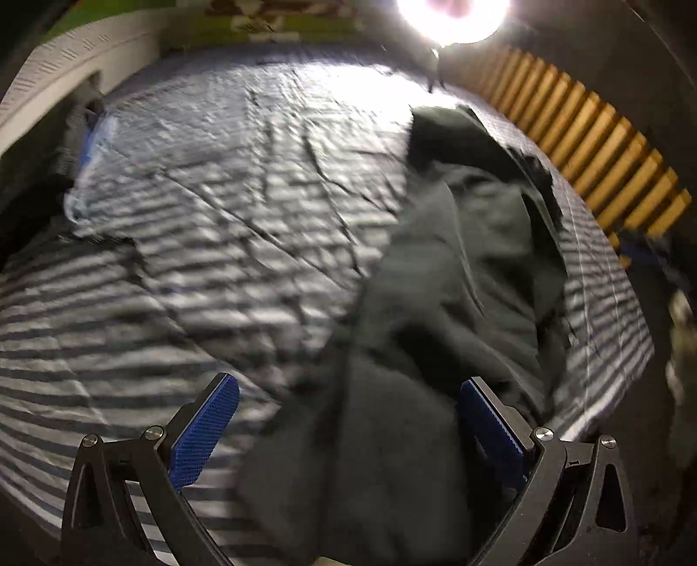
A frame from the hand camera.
Seen from the camera, the dark pants at x=444, y=278 lie at a depth of 17.4 cm.
Of the two, point x=318, y=139 and the striped bedsheet at x=244, y=243, the farther is point x=318, y=139.
Of the two, point x=176, y=349 and point x=451, y=146, the farther is point x=451, y=146.
Measured from the camera, point x=251, y=286 is 21.4 cm away.
The camera sees point x=381, y=327 at a depth of 16.0 cm.
The distance between the camera and point x=243, y=182 comes out to 27.0 cm.
Measured point to point, point x=381, y=327 and point x=318, y=139 are 29.8 cm apart.
The distance between the lens and point x=287, y=250 is 23.6 cm.
